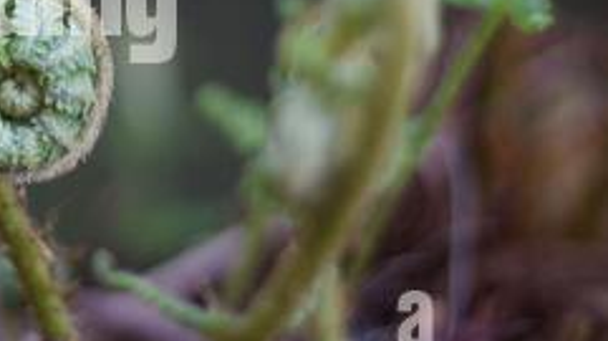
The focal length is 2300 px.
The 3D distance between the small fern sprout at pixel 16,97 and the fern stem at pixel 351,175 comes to 2.8 in.
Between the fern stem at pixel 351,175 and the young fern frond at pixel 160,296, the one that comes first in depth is the fern stem.
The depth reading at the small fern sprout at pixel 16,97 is 17.1 in.
